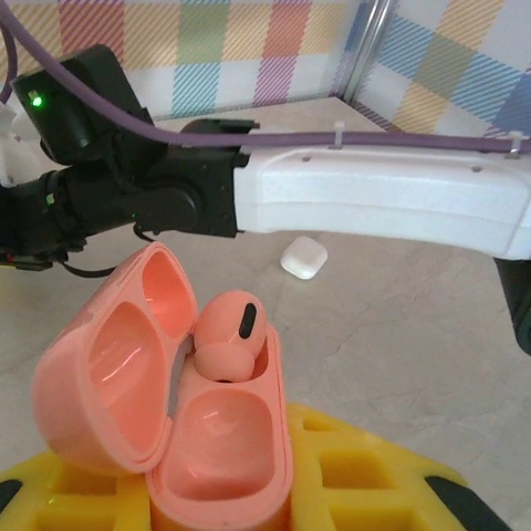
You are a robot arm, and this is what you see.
> Which way in the image, up or down, should the robot move the small closed white case at pixel (304,258) to put it at the salmon-pink charging case at pixel (212,443)?
down
> in the image, relative to the small closed white case at pixel (304,258), is the salmon-pink charging case at pixel (212,443) left or right?
left
> is the small closed white case at pixel (304,258) more than 8 cm across
no
> Answer farther or closer: relative to the camera, which way must the salmon-pink charging case at pixel (212,443) move to reach the small closed white case at pixel (304,258)?
farther
